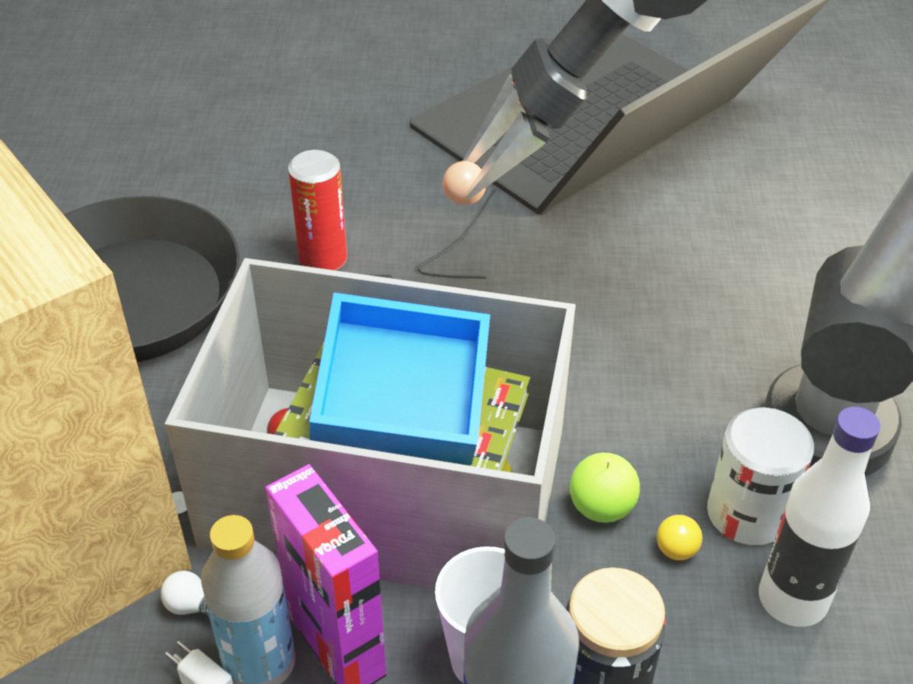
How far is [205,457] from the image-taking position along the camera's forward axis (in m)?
0.973

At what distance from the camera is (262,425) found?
1.170 m

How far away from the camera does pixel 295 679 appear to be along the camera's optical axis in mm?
985

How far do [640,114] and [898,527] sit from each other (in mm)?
481

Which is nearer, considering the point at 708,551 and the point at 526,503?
the point at 526,503

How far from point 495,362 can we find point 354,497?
21.2 cm

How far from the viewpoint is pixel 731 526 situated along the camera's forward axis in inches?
41.96

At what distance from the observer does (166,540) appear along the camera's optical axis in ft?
3.321

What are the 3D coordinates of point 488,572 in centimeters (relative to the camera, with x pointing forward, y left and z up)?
(96.7, -2.5, -18.5)

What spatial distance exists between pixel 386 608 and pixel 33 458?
0.330 m

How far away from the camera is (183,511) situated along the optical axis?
1.099m

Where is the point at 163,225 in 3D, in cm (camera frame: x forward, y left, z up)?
(135.2, 32.8, 13.1)

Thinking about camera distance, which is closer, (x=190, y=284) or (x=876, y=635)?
(x=876, y=635)

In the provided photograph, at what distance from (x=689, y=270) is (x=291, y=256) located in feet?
1.449

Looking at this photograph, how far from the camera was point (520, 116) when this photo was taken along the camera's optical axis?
104.1 cm

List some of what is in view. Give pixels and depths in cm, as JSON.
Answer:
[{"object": "bulb", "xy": [183, 593], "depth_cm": 100.3}, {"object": "tray", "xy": [401, 379], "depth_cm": 102.5}]

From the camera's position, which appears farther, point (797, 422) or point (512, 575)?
point (797, 422)

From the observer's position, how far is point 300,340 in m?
1.144
